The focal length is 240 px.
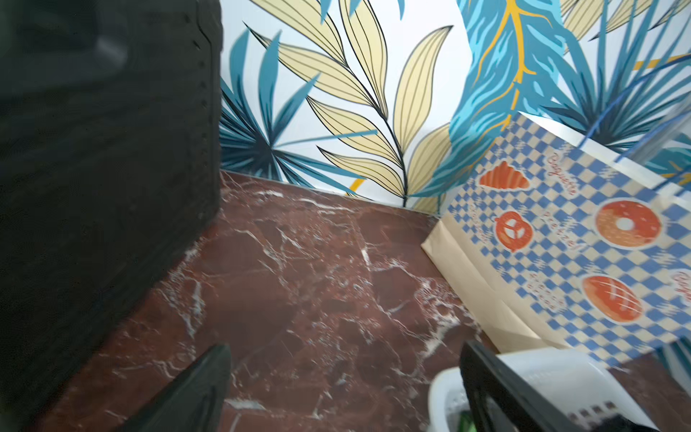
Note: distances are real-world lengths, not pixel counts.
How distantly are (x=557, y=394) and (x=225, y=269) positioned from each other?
1.493ft

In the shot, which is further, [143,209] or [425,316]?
[425,316]

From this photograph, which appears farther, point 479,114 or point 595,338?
point 479,114

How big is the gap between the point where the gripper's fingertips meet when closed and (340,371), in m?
0.230

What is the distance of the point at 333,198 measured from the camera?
533mm

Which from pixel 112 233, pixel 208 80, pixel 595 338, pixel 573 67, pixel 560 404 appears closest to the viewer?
pixel 112 233

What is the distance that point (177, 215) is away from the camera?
0.273 m

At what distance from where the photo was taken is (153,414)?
6.1 centimetres

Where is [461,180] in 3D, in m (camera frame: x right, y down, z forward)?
(0.297, -0.084, 0.618)

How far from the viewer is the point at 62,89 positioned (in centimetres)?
13.1

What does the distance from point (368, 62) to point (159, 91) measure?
1.121 ft

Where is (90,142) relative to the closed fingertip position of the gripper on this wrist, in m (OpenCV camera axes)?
(-0.163, -0.094, 0.059)

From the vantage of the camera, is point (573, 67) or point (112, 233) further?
point (573, 67)

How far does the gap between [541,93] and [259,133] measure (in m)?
0.590

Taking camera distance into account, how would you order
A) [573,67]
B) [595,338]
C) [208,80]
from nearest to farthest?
[208,80] → [595,338] → [573,67]

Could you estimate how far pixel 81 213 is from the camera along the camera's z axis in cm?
16.5

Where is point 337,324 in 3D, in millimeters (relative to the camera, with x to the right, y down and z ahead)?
(-10, 139, 330)

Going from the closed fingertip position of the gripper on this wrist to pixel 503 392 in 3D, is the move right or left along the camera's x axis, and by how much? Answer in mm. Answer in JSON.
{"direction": "right", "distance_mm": 46}

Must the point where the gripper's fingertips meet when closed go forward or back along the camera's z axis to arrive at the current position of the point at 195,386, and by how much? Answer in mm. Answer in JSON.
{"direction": "back", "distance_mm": 21}

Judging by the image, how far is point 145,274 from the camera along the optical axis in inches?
10.02

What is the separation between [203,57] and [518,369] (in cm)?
42.5

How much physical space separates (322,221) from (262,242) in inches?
4.86

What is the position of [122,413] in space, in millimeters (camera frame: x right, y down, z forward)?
(-192, 160, 208)

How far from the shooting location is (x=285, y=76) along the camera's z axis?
421 millimetres

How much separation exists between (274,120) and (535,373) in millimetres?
517

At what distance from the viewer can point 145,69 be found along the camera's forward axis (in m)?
0.173

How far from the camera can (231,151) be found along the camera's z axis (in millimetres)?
489
